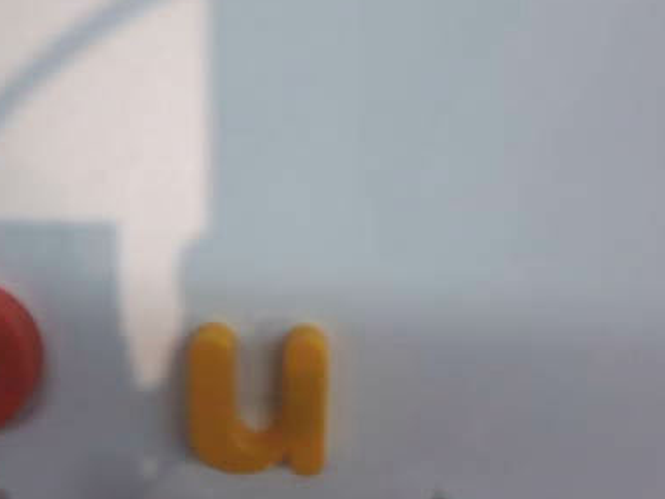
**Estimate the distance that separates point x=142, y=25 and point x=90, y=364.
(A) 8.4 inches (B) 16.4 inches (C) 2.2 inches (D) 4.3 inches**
(C)

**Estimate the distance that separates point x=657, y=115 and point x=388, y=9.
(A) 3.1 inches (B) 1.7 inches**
(B)

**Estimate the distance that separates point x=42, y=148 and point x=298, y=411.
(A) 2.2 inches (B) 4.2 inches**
(A)

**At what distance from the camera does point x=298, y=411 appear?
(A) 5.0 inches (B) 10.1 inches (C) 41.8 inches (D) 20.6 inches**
(A)

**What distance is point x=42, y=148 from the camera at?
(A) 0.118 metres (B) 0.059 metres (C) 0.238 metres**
(A)

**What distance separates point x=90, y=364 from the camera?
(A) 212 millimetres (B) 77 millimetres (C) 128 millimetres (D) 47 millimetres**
(C)

